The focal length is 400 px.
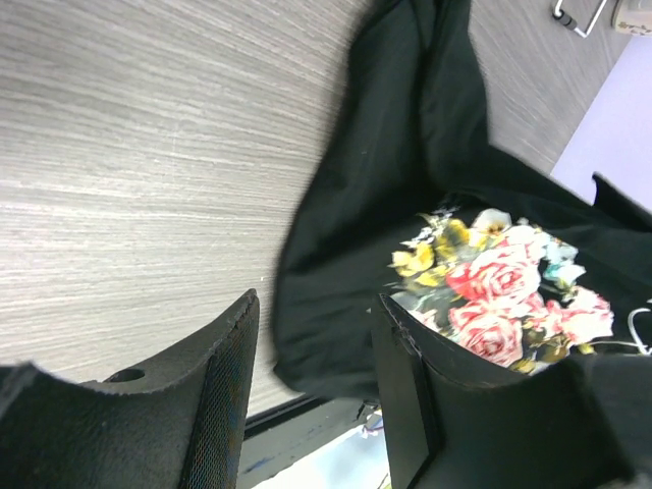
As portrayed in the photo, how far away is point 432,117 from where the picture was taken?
313 millimetres

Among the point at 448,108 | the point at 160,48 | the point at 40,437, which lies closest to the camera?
the point at 40,437

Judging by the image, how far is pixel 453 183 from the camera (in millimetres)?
344

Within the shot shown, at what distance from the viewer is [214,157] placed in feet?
0.757

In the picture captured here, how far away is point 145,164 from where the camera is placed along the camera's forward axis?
0.204 m

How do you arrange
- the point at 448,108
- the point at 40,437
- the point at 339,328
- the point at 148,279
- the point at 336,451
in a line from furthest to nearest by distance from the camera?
the point at 336,451 > the point at 339,328 > the point at 448,108 > the point at 148,279 > the point at 40,437

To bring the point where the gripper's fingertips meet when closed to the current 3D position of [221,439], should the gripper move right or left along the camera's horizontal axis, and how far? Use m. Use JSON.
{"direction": "left", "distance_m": 0.020}

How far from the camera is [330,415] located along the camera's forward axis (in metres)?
0.569

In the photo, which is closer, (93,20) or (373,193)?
(93,20)

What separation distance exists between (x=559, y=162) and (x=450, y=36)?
0.608 metres

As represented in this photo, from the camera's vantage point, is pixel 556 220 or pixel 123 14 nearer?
pixel 123 14

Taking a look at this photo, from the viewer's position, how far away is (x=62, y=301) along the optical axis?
0.210m

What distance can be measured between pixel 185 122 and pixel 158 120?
15mm

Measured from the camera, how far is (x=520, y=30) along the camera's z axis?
0.400 m

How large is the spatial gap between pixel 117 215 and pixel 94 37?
0.276ft

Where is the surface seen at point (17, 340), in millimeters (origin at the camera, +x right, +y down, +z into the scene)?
(-159, 48, 204)

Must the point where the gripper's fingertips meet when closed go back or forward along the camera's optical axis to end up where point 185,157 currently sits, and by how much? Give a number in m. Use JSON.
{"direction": "forward", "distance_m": 0.069}

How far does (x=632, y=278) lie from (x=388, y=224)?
0.705ft

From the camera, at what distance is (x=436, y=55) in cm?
28.1

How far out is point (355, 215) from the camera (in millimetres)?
322

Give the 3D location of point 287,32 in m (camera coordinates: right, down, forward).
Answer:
(-0.022, -0.120, 0.222)

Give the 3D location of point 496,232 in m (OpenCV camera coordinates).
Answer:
(0.151, -0.012, 0.355)

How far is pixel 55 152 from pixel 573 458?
0.206m

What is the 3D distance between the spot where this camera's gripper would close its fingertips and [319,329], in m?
0.233

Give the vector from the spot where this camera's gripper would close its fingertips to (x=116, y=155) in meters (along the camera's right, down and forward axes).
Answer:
(-0.098, -0.062, 0.043)

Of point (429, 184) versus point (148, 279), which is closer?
point (148, 279)

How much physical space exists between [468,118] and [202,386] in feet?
1.044
